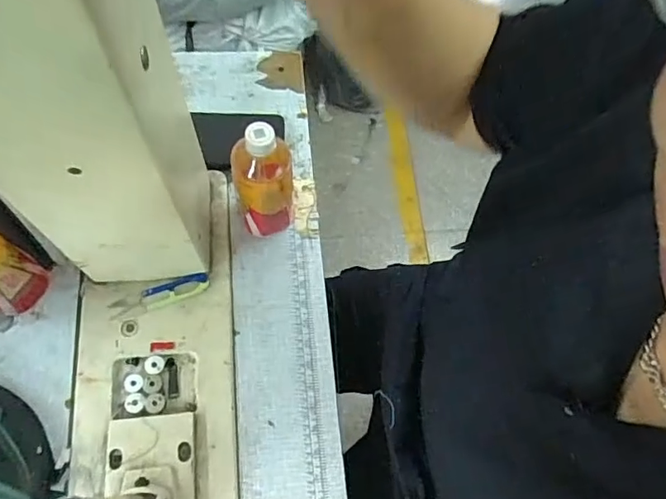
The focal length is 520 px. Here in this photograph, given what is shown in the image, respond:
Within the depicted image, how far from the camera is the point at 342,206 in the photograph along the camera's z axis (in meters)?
1.520

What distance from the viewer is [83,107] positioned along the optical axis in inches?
13.36

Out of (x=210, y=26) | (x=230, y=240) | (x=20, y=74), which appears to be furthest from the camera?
(x=210, y=26)

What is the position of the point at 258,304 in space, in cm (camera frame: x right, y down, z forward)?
(-9.2, 6.8, 64.3)

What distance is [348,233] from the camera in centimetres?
149.1

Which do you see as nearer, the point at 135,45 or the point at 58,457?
the point at 135,45

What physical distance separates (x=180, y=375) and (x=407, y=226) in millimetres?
1028

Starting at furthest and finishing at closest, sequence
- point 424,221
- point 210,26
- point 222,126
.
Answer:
1. point 424,221
2. point 210,26
3. point 222,126

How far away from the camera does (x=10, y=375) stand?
585 mm

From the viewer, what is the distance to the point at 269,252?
26.41 inches

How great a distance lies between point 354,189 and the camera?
1532 mm

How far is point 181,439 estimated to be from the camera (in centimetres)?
55.9

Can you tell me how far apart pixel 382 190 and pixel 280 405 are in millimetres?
1030

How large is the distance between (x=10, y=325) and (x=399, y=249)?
106.1 cm

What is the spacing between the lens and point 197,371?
0.605m

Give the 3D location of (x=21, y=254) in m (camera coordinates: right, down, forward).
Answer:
(-0.342, 0.005, 0.573)

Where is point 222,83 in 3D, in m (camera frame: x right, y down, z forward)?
(-0.159, -0.239, 0.750)

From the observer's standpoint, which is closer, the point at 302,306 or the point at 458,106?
the point at 458,106

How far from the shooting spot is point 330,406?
603mm

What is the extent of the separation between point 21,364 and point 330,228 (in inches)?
38.88

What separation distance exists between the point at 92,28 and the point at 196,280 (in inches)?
15.18

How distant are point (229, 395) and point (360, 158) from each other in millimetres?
1068

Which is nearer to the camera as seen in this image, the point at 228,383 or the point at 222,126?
the point at 228,383
